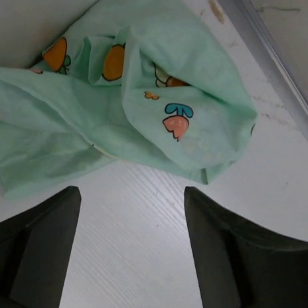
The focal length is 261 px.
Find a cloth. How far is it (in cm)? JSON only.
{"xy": [126, 100], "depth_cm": 21.0}
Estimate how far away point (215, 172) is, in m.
0.294
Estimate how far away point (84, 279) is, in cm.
28.0
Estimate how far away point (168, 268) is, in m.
0.306
